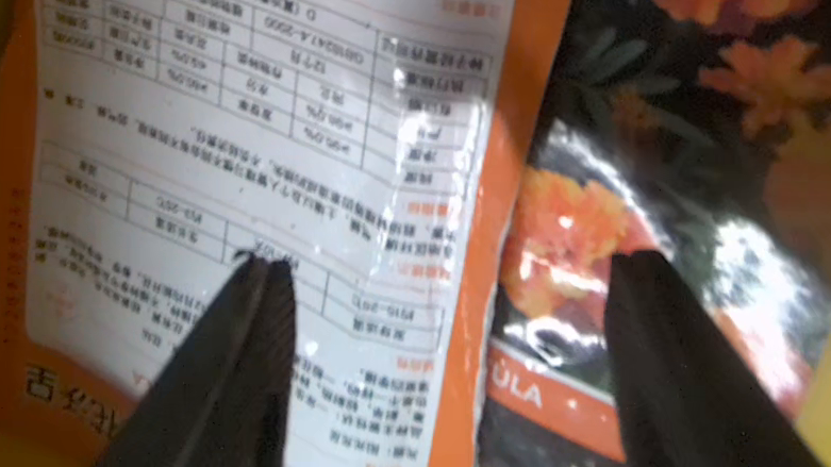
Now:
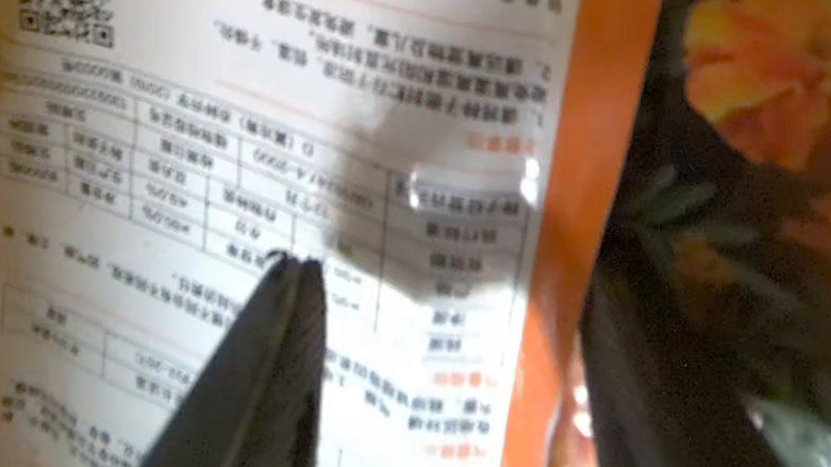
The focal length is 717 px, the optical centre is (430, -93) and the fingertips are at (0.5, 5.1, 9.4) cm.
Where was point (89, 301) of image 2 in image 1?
[117, 154]
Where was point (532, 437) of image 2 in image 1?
[487, 251]
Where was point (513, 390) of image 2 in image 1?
[473, 219]
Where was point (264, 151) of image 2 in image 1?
[274, 18]
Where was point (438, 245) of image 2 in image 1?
[416, 93]
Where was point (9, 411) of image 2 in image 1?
[42, 252]
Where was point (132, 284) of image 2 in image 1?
[155, 137]
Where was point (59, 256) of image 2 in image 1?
[92, 115]
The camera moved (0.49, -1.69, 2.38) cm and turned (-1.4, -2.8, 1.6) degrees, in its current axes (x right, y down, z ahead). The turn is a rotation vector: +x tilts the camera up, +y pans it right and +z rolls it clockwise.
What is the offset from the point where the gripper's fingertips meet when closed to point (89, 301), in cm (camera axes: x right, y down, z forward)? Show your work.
In image 1: (117, 154)
Lens distortion: small
Without the rotation = (117, 154) rotated by (1.4, 2.8, -1.6) degrees = (167, 138)
Shift in y = 138 − 301 = -163 px
Pixels from centre = 138 − (-93) = 231 px
Depth = (focal length × move down − pixels from centre × move ahead) ÷ shift = (717 × (-1.69) − 231 × 2.38) ÷ (-163) = (-1211.73 − 549.78) ÷ (-163) = -1761.51 ÷ (-163) = 10.8 cm
Right of the camera ≈ -5.1 cm
Down from the camera ≈ 5.6 cm
Offset = (right, down, depth) − fingertips = (-5.1, 5.6, 10.8) − (0.5, 5.1, 9.4) = (-5.6, 0.5, 1.4) cm
Between the fingers? no
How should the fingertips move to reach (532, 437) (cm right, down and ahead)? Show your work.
In image 1: (487, 251)
Lens distortion: small
Without the rotation = (487, 251) rotated by (1.4, 2.8, -1.6) degrees = (531, 229)
Shift in y = 229 − 437 = -208 px
Pixels from centre = 229 − (-93) = 322 px
Depth = (focal length × move down − pixels from centre × move ahead) ÷ shift = (717 × (-1.69) − 322 × 2.38) ÷ (-208) = (-1211.73 − 766.36) ÷ (-208) = -1978.09 ÷ (-208) = 9.5 cm
Right of the camera ≈ 1.4 cm
Down from the camera ≈ 6.6 cm
Offset = (right, down, depth) − fingertips = (1.4, 6.6, 9.5) − (0.5, 5.1, 9.4) = (0.9, 1.5, 0.1) cm
Between the fingers? maybe
